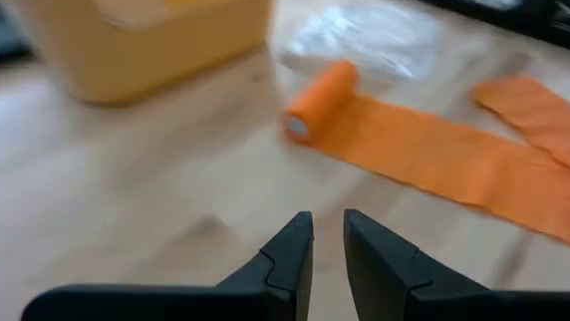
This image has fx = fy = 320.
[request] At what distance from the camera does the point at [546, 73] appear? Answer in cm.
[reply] 38.8
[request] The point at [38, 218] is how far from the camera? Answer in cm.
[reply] 23.0
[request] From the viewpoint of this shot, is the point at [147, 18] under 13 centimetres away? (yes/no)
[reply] no
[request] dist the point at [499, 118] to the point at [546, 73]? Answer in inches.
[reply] 5.5
